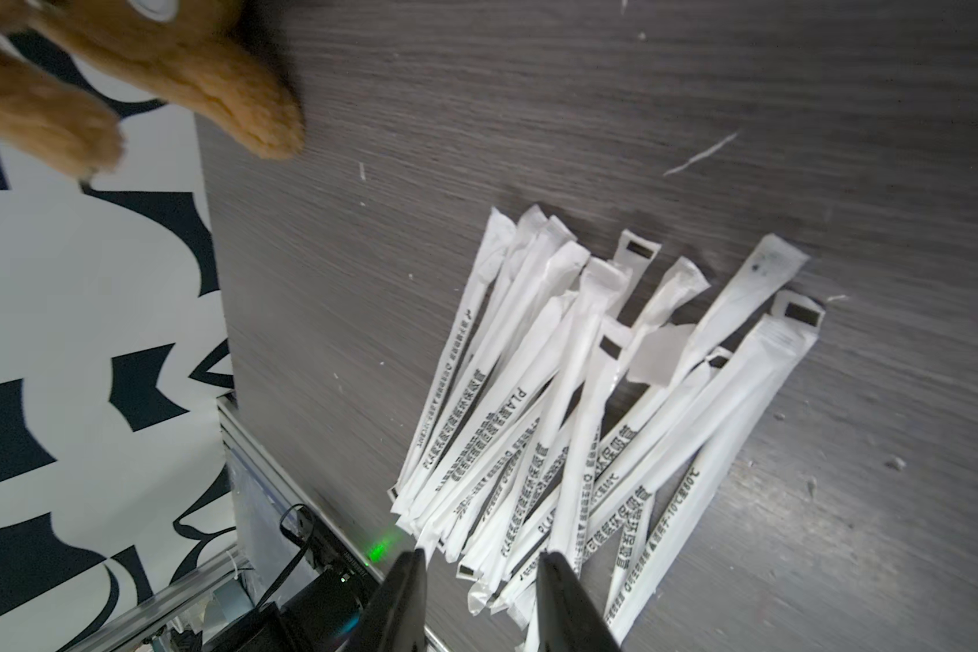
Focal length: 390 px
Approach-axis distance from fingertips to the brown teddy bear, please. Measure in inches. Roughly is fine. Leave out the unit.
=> 7
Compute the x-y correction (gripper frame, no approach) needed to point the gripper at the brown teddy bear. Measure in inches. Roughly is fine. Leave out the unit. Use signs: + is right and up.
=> -7, 5
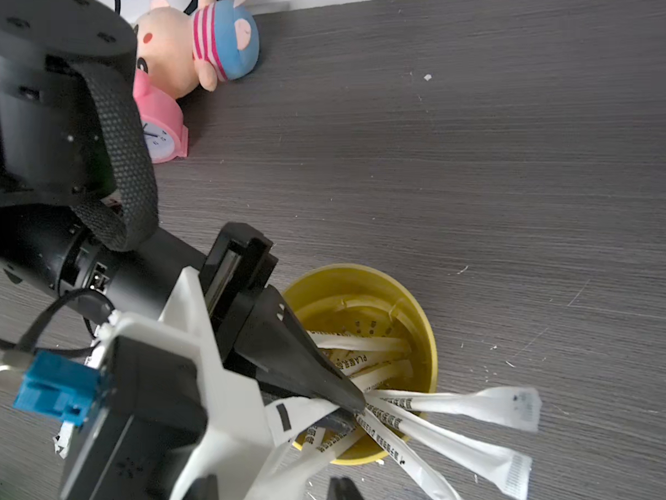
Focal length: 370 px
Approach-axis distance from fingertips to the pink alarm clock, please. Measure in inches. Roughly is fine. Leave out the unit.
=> 16
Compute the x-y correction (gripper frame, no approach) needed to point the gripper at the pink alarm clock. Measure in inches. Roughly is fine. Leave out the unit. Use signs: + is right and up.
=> -6, 2
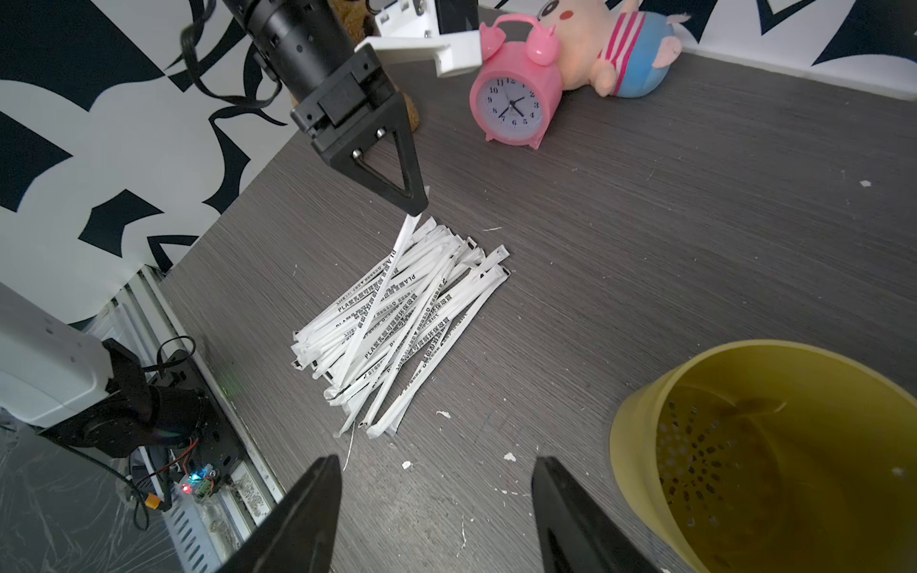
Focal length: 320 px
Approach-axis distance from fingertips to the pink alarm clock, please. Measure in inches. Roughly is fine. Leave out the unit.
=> 14
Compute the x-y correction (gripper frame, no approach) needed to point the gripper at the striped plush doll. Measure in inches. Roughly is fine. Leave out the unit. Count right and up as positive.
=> 8, 6
